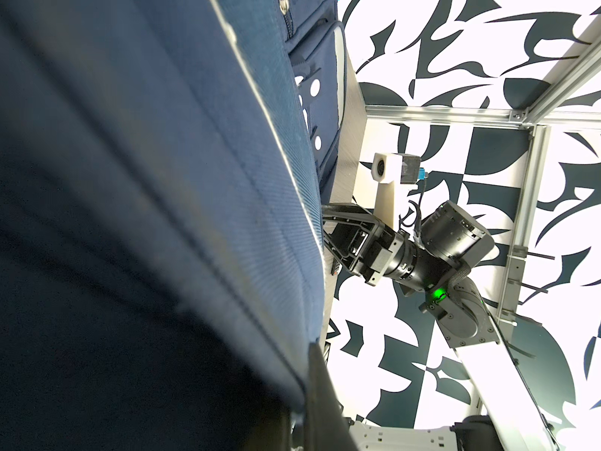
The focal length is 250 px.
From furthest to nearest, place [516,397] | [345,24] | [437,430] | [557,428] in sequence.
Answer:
[557,428] > [345,24] > [437,430] > [516,397]

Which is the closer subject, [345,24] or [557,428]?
[345,24]

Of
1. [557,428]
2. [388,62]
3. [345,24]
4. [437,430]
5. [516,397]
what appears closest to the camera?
[516,397]

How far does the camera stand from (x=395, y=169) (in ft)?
0.935

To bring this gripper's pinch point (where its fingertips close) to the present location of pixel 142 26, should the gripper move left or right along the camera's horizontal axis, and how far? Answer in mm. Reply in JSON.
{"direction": "left", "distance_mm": 26}

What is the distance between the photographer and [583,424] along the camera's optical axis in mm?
644

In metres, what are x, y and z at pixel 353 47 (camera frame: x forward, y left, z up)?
(0.568, -0.120, 0.380)

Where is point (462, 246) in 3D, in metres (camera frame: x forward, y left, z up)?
(0.305, -0.190, -0.023)

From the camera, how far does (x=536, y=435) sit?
0.338m

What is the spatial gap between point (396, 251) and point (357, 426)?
1.375 ft

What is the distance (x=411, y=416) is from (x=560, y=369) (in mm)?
392

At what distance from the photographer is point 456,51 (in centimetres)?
52.6

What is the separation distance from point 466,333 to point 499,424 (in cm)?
14.0

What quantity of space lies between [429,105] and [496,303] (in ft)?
1.815

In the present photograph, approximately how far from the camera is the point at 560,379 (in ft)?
2.163

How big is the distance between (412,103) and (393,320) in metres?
0.619

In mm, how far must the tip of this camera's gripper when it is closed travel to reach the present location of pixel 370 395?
892

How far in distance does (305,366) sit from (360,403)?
917 millimetres

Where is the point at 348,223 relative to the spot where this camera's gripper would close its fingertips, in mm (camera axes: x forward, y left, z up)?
(189, -57, 51)

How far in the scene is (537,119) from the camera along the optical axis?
0.658 m

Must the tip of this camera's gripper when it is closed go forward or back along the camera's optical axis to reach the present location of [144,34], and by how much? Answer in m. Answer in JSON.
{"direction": "back", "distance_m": 0.051}

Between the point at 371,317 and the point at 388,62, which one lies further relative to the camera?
the point at 371,317

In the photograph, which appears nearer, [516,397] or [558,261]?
[516,397]

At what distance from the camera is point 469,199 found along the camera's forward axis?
2.441 feet

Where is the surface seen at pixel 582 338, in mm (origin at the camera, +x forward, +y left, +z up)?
(648, -689, -258)

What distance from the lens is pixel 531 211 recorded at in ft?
2.221

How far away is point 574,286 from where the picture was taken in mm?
654
